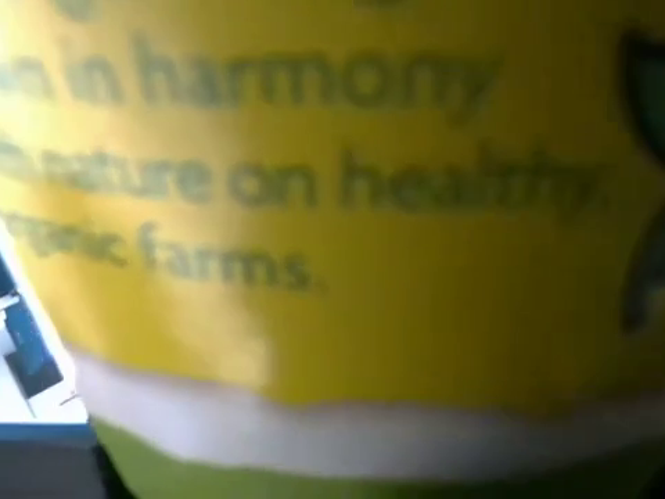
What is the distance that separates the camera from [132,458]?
0.036 m

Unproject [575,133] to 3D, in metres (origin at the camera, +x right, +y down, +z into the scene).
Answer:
(0.019, -0.009, 0.036)

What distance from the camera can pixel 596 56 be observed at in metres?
0.034

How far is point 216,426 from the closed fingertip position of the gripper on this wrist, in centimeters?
7.1

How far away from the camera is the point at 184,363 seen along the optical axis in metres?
0.041

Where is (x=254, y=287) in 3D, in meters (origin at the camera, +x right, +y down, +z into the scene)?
(-0.007, 0.003, 0.039)

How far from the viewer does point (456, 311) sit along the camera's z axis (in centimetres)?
3.9

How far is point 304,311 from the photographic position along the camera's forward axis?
0.128 feet

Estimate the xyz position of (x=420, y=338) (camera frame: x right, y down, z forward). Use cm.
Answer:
(0.8, 0.8, 4.0)

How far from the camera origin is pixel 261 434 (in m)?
0.041

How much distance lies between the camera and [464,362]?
41mm

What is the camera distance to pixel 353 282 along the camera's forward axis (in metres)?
0.039

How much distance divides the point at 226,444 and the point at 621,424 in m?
0.037

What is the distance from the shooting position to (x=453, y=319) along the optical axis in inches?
1.55

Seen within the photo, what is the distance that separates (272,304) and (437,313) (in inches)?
0.56

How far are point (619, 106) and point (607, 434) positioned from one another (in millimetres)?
30
